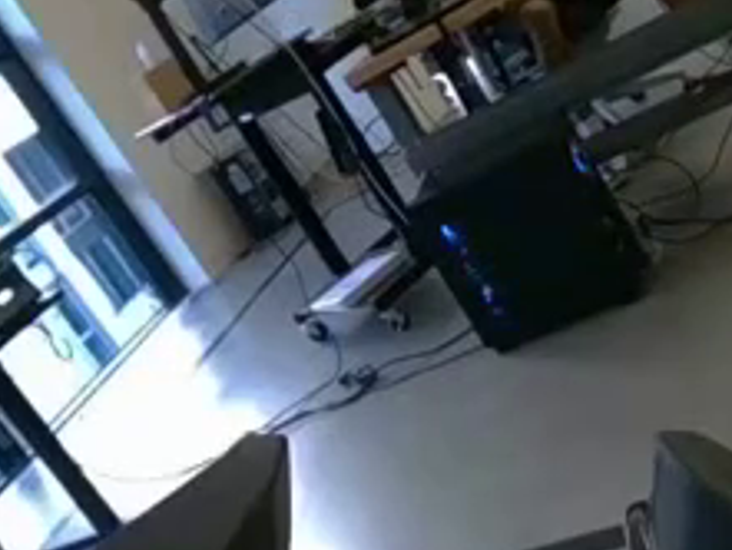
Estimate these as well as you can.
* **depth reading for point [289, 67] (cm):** 312
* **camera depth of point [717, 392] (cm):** 206
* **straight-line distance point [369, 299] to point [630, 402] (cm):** 130
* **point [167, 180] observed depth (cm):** 470
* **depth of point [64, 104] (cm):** 460
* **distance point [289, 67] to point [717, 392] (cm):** 161
